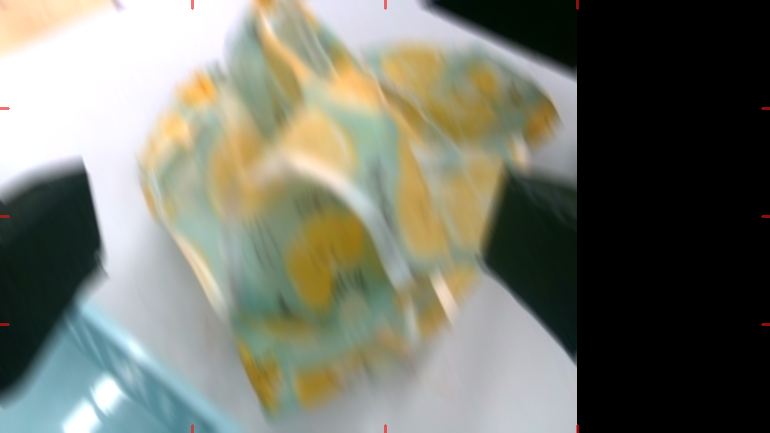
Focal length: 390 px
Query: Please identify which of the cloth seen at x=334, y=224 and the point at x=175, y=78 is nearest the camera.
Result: The closer one is the cloth seen at x=334, y=224.
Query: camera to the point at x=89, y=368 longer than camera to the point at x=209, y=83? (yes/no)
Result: no
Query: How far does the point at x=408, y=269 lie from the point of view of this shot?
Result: It's roughly 143 mm from the lens.
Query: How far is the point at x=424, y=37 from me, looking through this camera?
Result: 475 mm.
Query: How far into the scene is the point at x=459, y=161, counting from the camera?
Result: Somewhere near 199 mm.
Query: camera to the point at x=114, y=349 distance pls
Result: The camera is 152 mm from the point at x=114, y=349.
